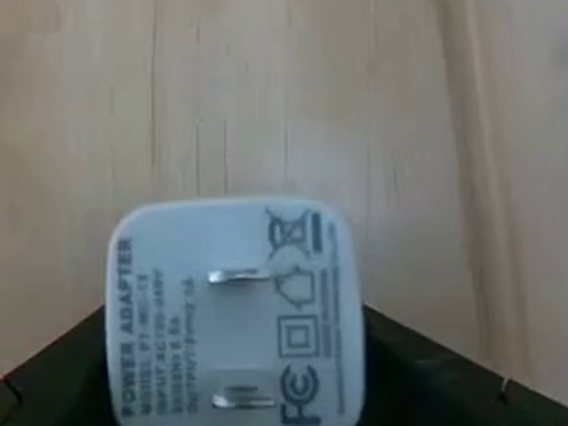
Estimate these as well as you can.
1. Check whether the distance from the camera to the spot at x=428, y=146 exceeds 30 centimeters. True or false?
false
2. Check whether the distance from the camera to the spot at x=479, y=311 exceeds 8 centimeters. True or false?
true
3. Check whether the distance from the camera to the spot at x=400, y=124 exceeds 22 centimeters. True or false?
false
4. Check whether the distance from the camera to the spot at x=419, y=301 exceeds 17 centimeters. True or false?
false
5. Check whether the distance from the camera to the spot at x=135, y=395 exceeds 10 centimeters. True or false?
false
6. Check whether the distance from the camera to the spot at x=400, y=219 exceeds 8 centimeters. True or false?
true
